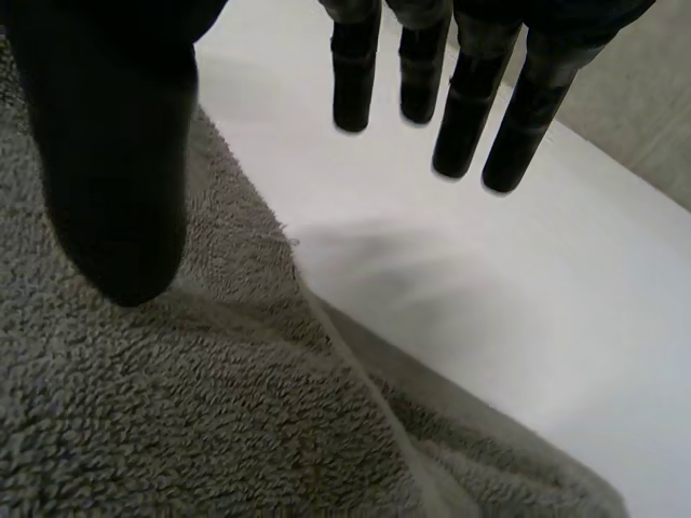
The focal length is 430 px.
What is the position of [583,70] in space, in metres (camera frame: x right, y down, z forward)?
(0.337, -0.258, 0.587)

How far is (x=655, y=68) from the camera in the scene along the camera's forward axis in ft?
1.71

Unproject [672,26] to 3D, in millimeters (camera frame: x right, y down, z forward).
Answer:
(395, -274, 505)

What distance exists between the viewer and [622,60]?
550 mm

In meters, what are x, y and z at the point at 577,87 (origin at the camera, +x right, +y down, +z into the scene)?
(0.333, -0.237, 0.597)

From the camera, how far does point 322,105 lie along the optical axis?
493 millimetres

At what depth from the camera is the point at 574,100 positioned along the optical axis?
23.75 inches

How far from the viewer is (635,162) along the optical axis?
0.55 m

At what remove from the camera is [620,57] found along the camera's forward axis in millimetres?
551

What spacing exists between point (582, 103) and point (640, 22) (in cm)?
10.8

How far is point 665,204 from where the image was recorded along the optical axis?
504 mm

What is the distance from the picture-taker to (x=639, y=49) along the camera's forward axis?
1.748 feet

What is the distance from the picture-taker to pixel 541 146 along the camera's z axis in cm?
54.4
